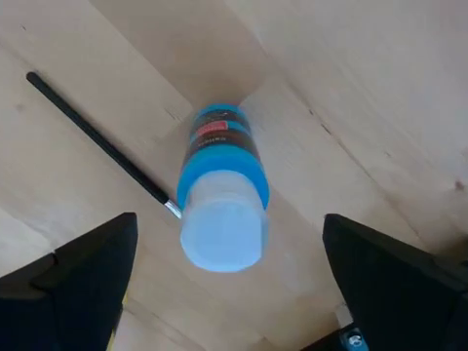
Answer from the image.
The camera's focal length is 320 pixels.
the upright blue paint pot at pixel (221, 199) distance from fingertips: 2.2 centimeters
